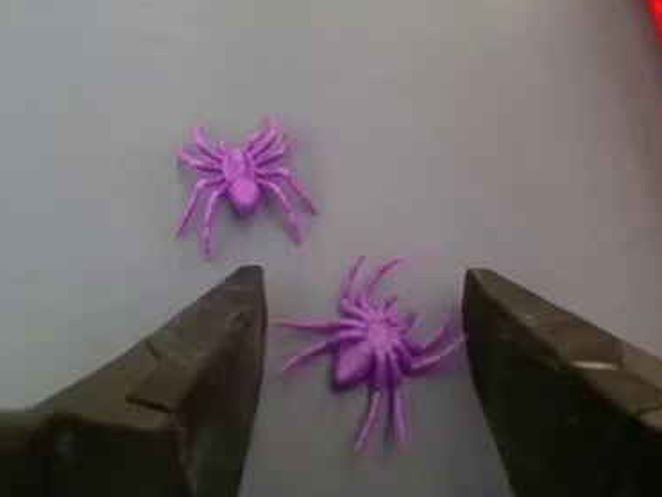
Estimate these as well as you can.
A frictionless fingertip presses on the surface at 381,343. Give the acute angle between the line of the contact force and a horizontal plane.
about 87°

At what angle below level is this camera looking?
about 66°

